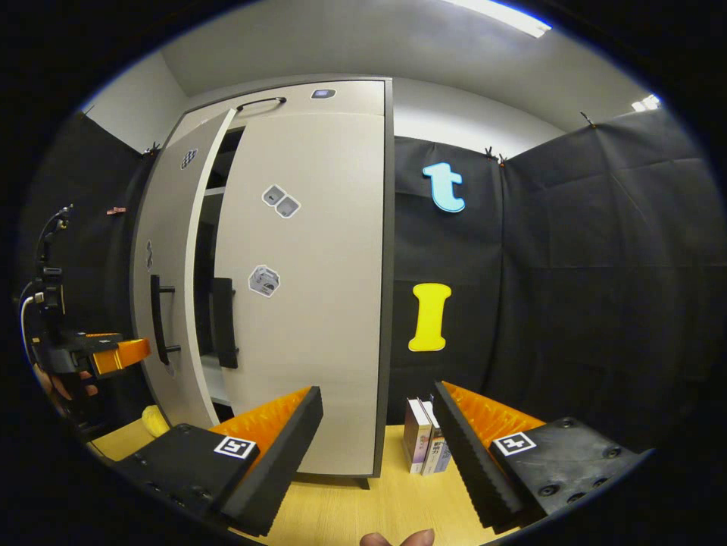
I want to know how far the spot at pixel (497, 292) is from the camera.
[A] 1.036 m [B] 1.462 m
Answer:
[A]
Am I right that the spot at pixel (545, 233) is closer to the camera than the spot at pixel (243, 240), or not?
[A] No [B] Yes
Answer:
[A]
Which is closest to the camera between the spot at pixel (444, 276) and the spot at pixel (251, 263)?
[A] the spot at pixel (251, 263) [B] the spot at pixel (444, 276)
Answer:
[A]
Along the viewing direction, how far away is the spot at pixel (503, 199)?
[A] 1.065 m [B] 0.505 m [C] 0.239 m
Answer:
[A]
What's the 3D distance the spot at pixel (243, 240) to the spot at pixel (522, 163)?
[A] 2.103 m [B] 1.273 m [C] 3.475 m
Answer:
[B]
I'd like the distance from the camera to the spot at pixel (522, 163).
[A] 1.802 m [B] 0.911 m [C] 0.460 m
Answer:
[B]
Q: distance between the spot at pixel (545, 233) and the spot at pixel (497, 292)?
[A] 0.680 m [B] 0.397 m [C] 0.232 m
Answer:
[B]
